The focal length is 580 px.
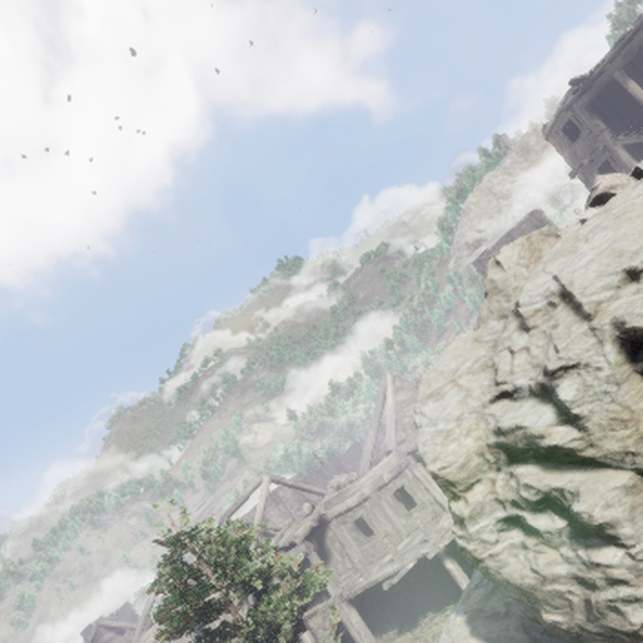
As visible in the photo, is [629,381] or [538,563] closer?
[629,381]

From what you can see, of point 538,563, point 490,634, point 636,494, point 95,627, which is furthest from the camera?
point 95,627

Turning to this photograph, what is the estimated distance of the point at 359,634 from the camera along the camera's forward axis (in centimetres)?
2056

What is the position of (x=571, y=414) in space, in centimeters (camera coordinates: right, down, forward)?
(241, 94, 568)

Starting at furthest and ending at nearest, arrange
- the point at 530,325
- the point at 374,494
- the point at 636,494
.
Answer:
the point at 374,494 → the point at 530,325 → the point at 636,494

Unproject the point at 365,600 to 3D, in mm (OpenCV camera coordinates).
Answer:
(1765, 11495, 22932)

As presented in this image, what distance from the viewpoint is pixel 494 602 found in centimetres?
871

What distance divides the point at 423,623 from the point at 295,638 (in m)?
8.58

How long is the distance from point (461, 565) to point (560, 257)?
17406 mm

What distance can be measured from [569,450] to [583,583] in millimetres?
1341

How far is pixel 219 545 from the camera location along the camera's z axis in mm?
13696

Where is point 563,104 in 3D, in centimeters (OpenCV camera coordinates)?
(1222, -1075, 3129)

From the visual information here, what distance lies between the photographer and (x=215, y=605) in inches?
502

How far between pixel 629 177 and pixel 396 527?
715 inches

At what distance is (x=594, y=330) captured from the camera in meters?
5.61

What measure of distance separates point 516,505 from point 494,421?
0.97m

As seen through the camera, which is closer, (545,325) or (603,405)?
(603,405)

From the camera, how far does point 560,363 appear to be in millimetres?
5814

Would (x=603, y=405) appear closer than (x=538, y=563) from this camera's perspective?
Yes

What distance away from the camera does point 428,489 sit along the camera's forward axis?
21437mm

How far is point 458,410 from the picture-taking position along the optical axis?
23.9ft

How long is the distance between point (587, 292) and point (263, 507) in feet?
83.4

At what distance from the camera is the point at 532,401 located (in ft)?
20.9
